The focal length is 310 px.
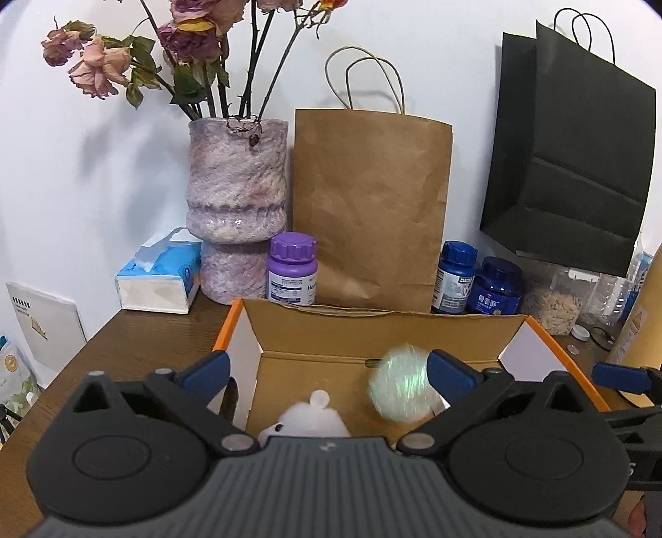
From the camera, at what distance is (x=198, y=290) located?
1.398ft

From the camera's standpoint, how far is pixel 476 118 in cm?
37.6

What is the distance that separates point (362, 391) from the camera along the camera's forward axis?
285mm

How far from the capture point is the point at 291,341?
310 mm

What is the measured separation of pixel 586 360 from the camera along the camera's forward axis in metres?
0.339

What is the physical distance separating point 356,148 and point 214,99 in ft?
0.609

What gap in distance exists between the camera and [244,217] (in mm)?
342

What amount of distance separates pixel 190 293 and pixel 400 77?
0.416 metres

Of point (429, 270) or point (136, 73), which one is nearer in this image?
point (136, 73)

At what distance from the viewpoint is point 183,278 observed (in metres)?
0.353

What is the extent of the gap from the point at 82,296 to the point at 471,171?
846mm

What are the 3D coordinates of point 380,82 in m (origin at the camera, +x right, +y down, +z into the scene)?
(0.071, -0.271, 0.367)

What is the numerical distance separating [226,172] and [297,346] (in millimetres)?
202

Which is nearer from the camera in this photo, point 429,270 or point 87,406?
point 87,406

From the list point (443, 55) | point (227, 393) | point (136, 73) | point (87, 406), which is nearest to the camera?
point (87, 406)

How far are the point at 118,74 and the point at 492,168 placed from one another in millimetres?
495

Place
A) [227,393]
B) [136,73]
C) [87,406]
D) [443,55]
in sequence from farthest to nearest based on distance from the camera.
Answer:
[443,55]
[136,73]
[227,393]
[87,406]

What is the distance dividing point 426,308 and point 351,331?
161 mm

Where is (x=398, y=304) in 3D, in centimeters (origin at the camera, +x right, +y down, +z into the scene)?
(9.4, 3.8, 41.0)

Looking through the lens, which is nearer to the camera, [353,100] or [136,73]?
[136,73]

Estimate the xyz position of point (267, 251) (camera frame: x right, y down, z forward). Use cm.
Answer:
(-8.0, -3.2, 39.3)

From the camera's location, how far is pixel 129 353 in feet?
0.936

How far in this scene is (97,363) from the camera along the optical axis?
259mm
